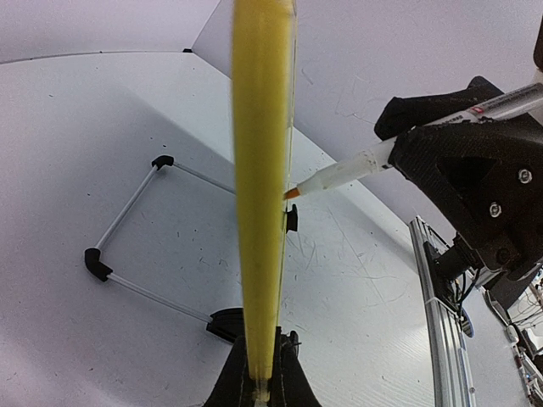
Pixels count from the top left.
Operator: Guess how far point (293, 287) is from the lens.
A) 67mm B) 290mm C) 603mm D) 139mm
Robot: B
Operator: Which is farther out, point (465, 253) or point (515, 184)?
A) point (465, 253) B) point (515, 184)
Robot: A
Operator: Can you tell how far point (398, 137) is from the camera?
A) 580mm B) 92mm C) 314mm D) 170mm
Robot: B
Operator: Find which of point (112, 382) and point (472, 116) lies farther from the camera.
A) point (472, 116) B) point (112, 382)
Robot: B
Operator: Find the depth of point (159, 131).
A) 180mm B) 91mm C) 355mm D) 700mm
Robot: C
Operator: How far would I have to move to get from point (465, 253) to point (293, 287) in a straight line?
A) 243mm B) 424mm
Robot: B
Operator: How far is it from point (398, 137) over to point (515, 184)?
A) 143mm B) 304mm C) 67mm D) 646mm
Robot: C
